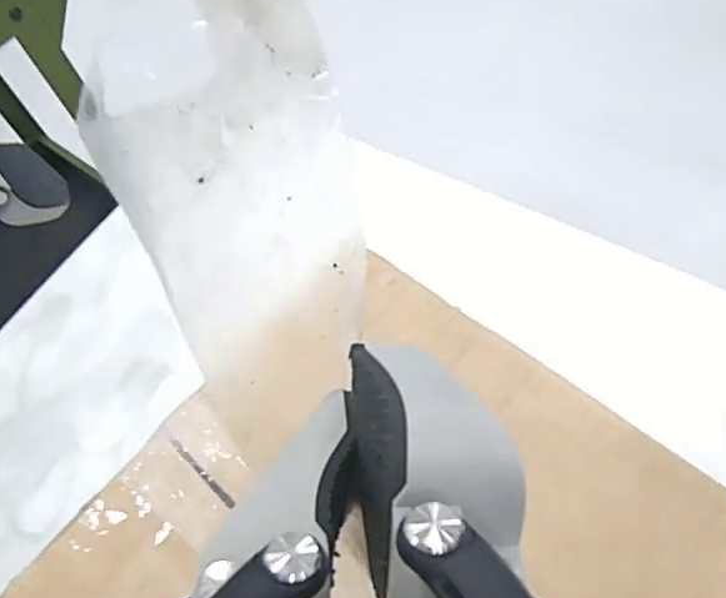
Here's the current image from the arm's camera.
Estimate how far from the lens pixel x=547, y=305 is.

422 millimetres.

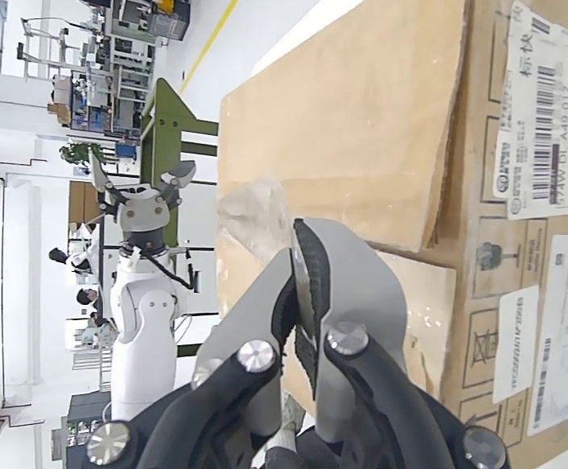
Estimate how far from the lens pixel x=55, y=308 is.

6004 millimetres.

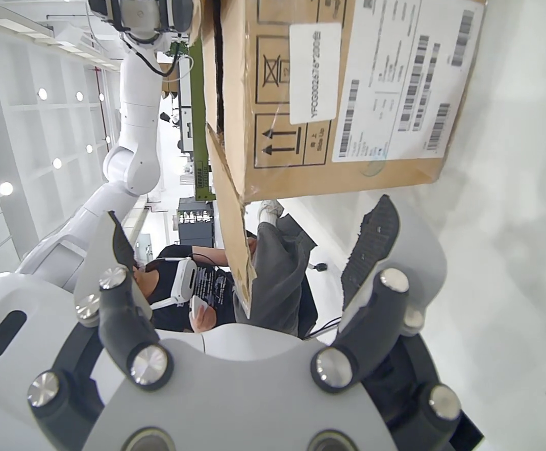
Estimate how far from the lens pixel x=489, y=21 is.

137 millimetres.

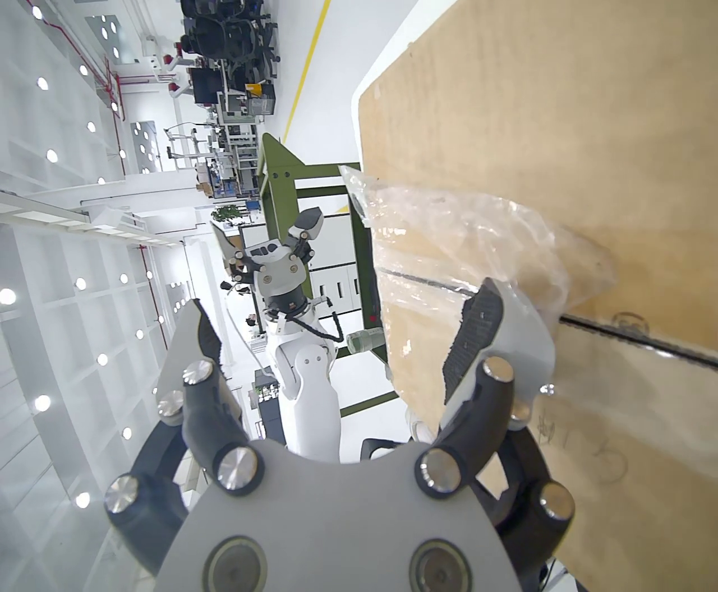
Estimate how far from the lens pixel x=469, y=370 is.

78 millimetres.

